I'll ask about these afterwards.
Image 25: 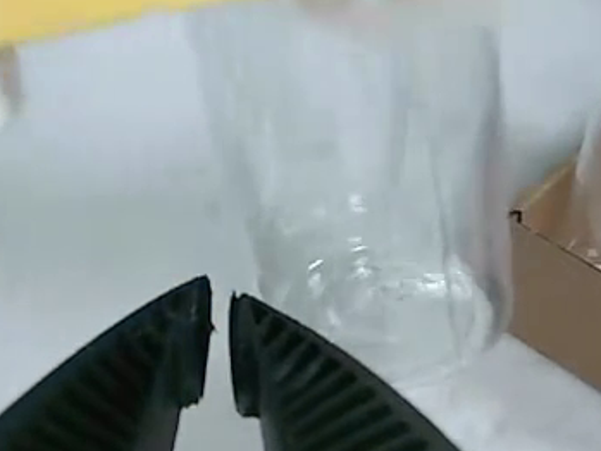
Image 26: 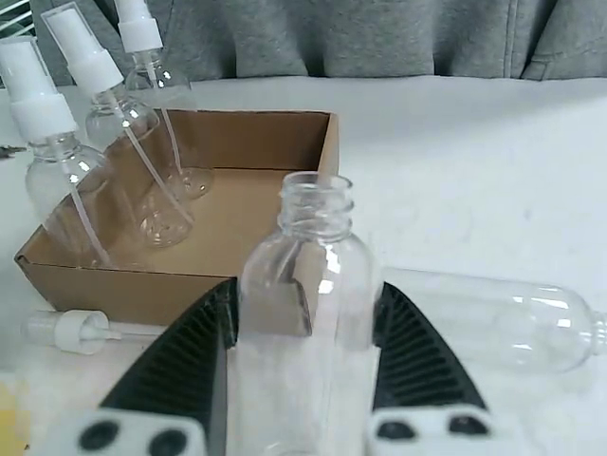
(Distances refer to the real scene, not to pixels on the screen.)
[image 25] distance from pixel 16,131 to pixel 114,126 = 52 mm
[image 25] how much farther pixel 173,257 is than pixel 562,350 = 45 mm
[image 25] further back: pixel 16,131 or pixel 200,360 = pixel 16,131
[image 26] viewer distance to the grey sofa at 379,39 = 427 mm
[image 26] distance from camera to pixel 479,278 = 272 mm
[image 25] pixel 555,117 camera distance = 390 mm
